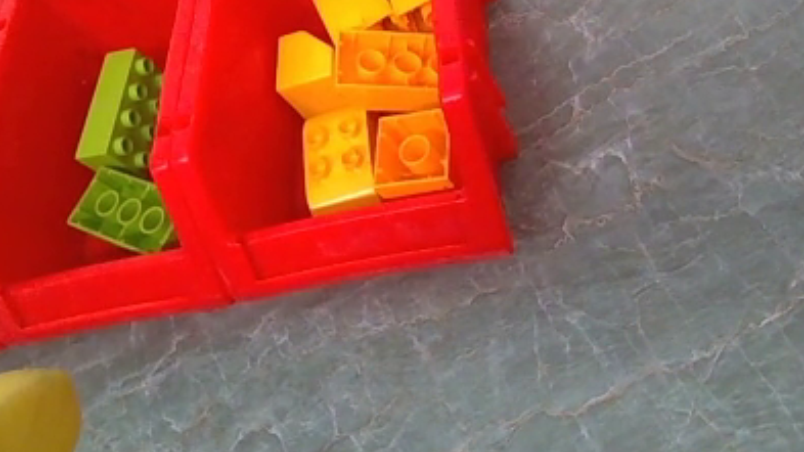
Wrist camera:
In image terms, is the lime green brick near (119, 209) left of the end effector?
Yes.
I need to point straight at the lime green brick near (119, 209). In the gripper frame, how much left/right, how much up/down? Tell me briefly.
Go 6.8 inches left and 5.4 inches down.
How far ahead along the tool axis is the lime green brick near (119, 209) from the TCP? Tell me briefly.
I'd say 10.0 inches.
